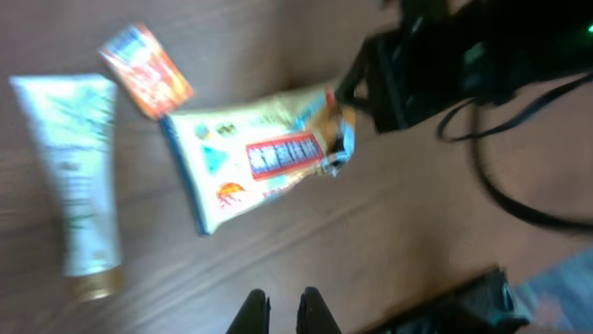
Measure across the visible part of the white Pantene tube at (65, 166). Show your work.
True size ≈ 19.0 cm
Endpoints: (62, 76), (70, 276)
Apparent size = √((70 - 62)² + (276 - 76)²) = 200 px
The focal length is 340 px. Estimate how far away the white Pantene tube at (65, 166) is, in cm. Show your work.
Distance from the camera = focal length · true size / apparent size = 340 · 19.0 / 200 = 32.3 cm
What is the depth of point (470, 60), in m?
0.20
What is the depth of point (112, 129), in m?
0.35
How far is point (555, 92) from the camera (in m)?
0.58
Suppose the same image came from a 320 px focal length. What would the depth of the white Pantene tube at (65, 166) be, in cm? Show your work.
Distance from the camera = focal length · true size / apparent size = 320 · 19.0 / 200 = 30.4 cm
